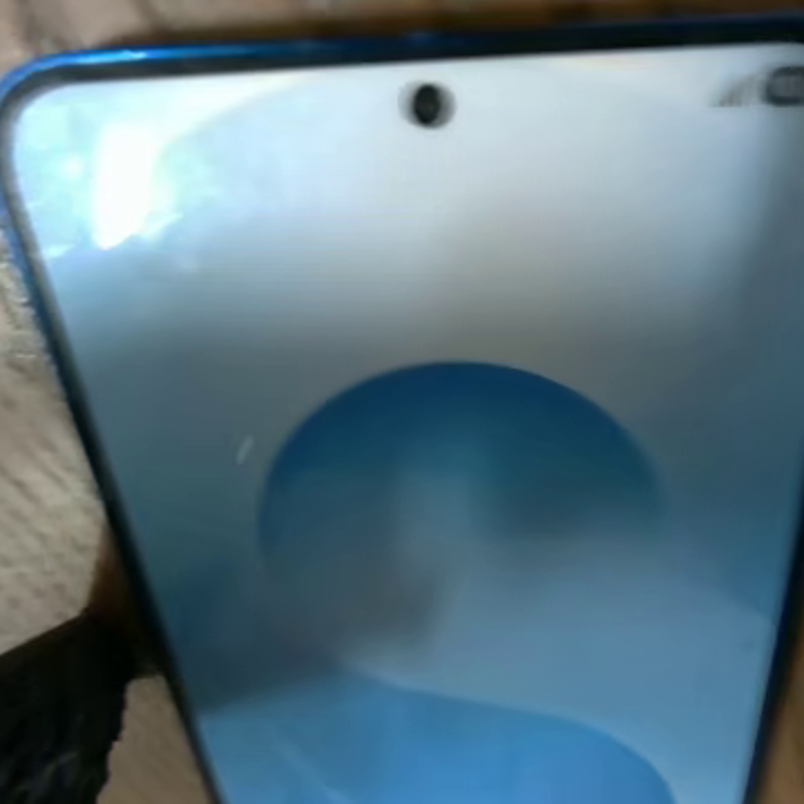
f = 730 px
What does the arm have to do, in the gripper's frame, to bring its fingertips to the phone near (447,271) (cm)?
0.2 cm to the left, 5.3 cm up and 0.4 cm back, relative to the hand.
